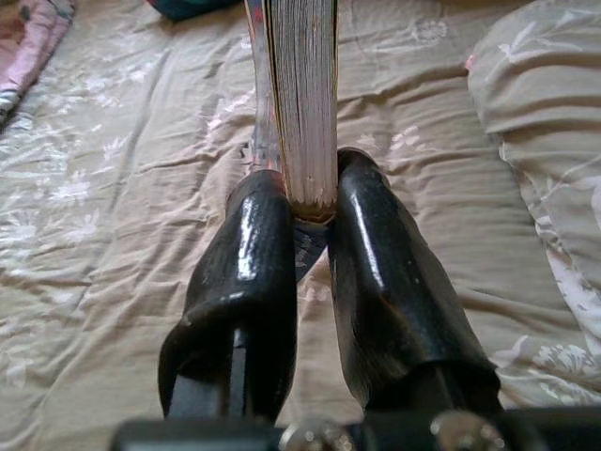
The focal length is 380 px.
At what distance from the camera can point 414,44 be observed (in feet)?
2.141

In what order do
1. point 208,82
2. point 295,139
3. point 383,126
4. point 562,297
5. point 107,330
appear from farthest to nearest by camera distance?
point 208,82 > point 383,126 > point 107,330 > point 562,297 > point 295,139

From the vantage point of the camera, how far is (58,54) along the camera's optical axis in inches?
38.53

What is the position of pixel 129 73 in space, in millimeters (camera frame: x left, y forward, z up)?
(378, 840, 335)

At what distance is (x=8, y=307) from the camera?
0.512m

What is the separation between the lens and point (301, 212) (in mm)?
79

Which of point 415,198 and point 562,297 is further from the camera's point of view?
point 415,198

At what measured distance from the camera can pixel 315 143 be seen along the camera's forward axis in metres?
0.074

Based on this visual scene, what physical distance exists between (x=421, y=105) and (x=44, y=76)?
2.976ft

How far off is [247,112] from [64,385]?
476 millimetres

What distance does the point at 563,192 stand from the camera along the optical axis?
13.90 inches

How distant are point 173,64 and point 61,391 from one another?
2.177 feet

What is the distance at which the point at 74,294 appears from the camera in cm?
50.0

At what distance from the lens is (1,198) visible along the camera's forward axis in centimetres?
67.2

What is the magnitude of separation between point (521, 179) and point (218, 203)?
387 millimetres

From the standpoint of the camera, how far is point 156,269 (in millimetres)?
493

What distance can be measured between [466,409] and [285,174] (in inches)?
2.13

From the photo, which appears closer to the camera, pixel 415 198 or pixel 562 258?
pixel 562 258

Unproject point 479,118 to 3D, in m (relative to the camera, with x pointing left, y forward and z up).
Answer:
(-0.255, 0.519, 0.145)

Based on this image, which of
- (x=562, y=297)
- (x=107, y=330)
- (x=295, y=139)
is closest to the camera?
(x=295, y=139)

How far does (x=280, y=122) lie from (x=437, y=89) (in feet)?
1.895

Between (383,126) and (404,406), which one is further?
(383,126)

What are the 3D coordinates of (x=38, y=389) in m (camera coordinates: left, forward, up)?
(0.296, 0.429, -0.191)
